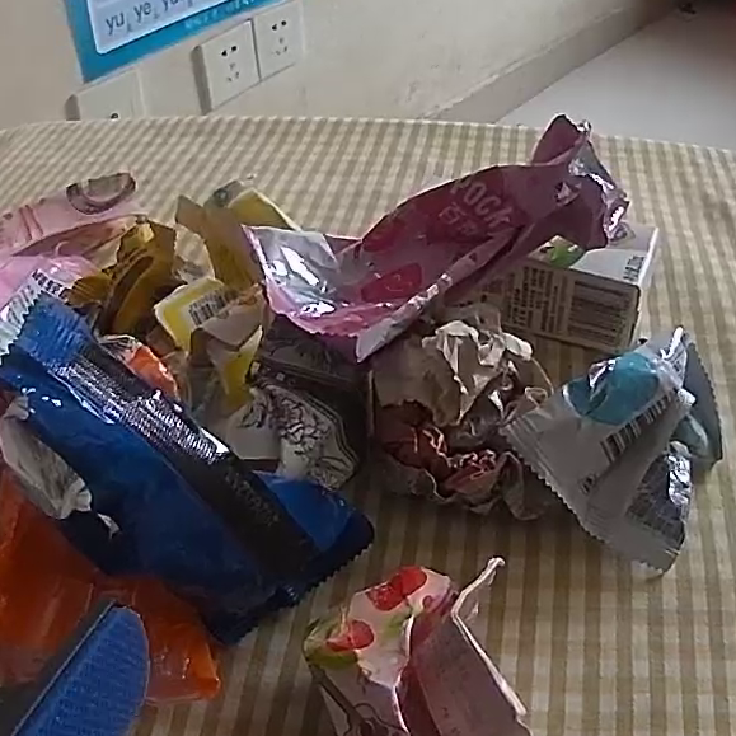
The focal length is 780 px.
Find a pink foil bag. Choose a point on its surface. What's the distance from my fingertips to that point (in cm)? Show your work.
Where the fingertips would meet: at (471, 607), depth ≈ 12.9 cm
Pink foil bag: at (459, 234), depth ≈ 28.7 cm
Forward = object depth - fingertip depth = 28.7 - 12.9 = 15.8 cm
Right of the fingertips ≈ -0.3 cm
Down from the fingertips ≈ -9.5 cm
Total distance = √(forward² + right² + down²) = √(15.8² + (-0.3)² + (-9.5)²) = 18.4 cm
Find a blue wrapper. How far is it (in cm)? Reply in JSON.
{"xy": [177, 510], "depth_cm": 17.5}
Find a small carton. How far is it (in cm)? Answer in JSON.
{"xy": [572, 298], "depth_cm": 31.6}
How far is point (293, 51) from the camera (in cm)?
92.9
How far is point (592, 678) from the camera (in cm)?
22.6
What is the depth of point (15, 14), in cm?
57.6
